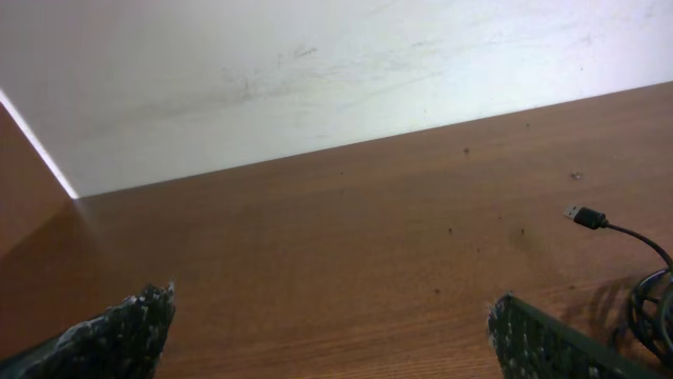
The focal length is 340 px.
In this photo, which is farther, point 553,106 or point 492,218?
point 553,106

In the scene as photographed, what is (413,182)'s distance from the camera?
1.521 feet

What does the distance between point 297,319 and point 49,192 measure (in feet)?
2.010

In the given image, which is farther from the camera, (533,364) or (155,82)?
(155,82)

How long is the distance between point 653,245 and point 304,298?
0.311 metres

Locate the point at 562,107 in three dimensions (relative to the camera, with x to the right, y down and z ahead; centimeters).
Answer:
(38.1, -13.9, 57.4)

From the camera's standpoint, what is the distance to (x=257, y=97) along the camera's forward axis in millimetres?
590

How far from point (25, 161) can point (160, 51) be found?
12.74 inches

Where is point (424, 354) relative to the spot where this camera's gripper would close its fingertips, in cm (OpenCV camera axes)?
(6.6, 8.9, 15.8)

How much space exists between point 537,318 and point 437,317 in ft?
0.706

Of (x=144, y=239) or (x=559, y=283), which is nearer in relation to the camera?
(x=559, y=283)

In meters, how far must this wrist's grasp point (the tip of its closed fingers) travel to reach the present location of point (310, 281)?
0.252

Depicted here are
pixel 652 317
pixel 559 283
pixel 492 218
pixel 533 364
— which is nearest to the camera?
pixel 533 364

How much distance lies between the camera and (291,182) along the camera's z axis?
53.2cm

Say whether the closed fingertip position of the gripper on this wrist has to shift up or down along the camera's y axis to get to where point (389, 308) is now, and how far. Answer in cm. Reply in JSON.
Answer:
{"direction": "down", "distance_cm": 6.9}

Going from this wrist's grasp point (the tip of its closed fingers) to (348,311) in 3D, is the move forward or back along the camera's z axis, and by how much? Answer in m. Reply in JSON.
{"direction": "forward", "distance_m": 0.205}

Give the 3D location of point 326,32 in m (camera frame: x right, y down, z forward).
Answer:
(-0.017, -0.250, 0.540)

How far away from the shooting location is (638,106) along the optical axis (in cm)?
52.2

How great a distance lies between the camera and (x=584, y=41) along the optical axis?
21.53 inches

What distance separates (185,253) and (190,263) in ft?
0.092

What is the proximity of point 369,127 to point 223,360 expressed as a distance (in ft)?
1.468

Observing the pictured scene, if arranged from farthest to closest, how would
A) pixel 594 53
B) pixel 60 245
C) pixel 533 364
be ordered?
1. pixel 594 53
2. pixel 60 245
3. pixel 533 364

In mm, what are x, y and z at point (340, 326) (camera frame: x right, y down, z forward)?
(2, 116, 288)

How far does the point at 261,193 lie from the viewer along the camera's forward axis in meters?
0.524

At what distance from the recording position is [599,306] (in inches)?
10.15

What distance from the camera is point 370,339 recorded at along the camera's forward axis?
27.3 cm

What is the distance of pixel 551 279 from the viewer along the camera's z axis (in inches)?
11.27
